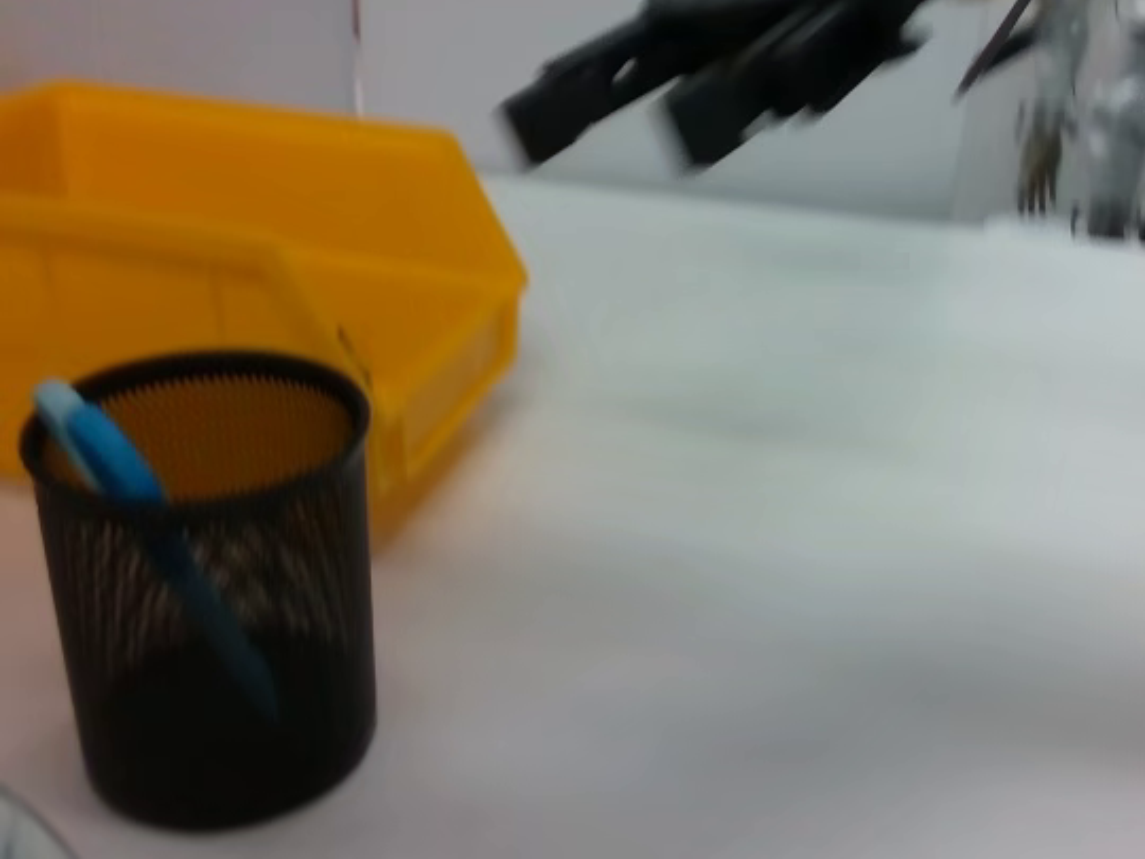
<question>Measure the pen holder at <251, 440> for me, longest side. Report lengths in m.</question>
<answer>Around 0.125 m long.</answer>
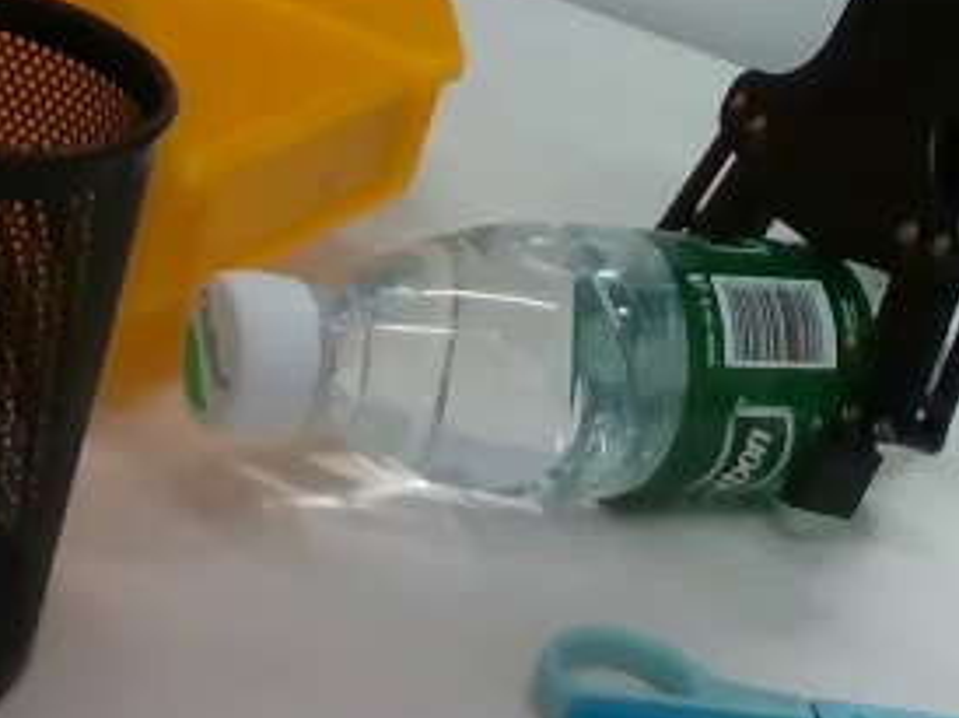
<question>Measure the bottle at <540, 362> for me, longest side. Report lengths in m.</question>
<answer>Around 0.148 m long.</answer>
